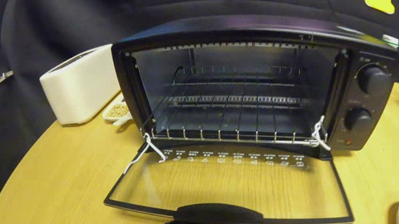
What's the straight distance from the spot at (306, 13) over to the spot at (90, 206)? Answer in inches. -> 31.1 inches
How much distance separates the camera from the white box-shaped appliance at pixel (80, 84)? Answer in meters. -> 0.408 meters
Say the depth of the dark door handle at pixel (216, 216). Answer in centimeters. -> 16.7 centimeters
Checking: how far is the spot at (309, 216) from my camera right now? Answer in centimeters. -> 18.5 centimeters
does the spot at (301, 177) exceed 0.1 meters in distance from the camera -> yes
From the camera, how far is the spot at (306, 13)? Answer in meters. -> 0.569 meters
